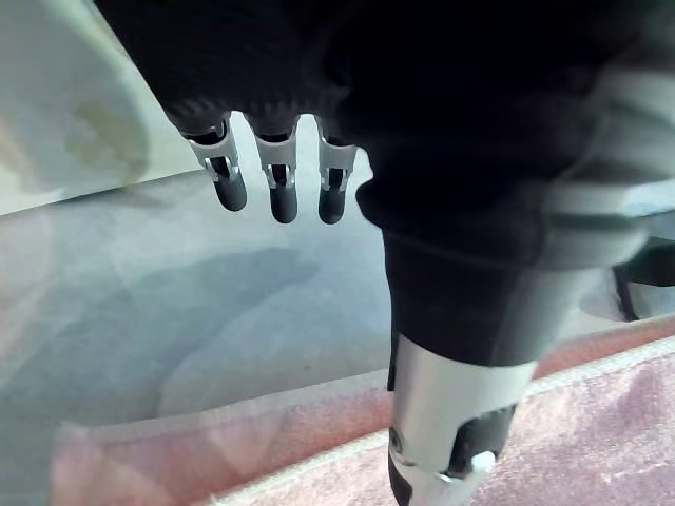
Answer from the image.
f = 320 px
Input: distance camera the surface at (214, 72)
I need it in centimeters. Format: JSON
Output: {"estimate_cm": 6.7}
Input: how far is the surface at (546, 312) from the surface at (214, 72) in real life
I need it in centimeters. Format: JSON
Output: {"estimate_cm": 8.4}
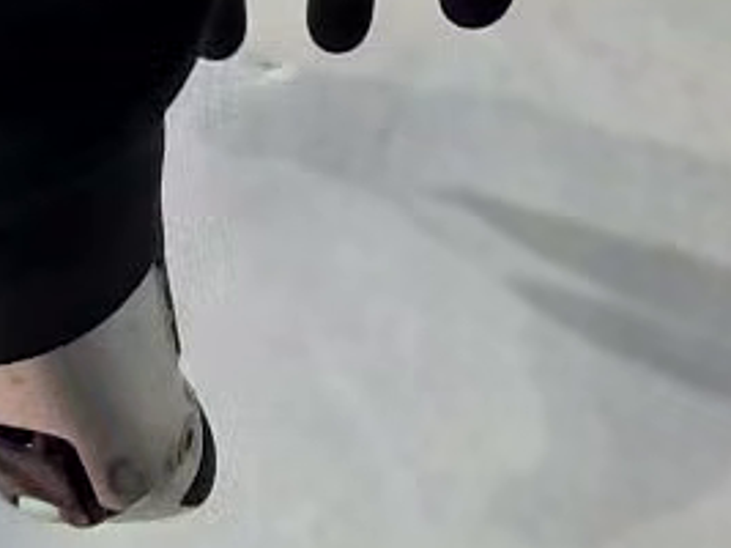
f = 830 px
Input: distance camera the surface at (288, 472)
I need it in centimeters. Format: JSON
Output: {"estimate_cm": 18.1}
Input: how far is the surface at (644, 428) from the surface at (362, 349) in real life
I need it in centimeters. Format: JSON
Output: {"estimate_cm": 6.9}
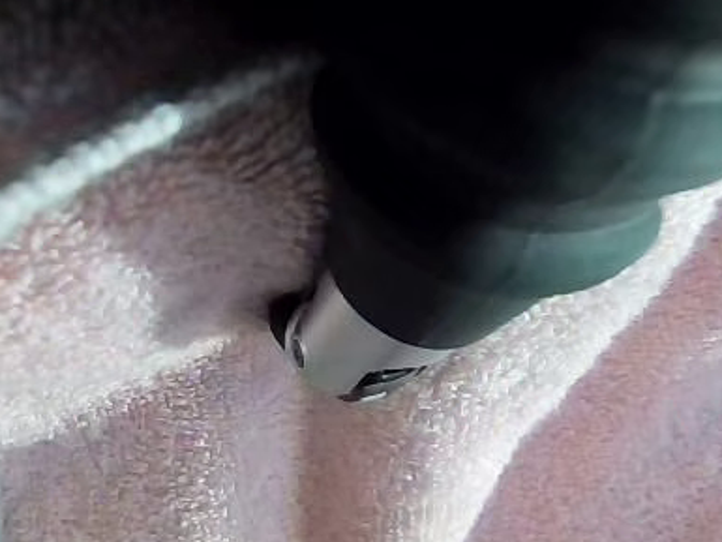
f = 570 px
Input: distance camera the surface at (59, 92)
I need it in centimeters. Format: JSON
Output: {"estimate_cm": 9.3}
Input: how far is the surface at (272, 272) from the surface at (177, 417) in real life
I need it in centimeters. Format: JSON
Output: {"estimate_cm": 3.8}
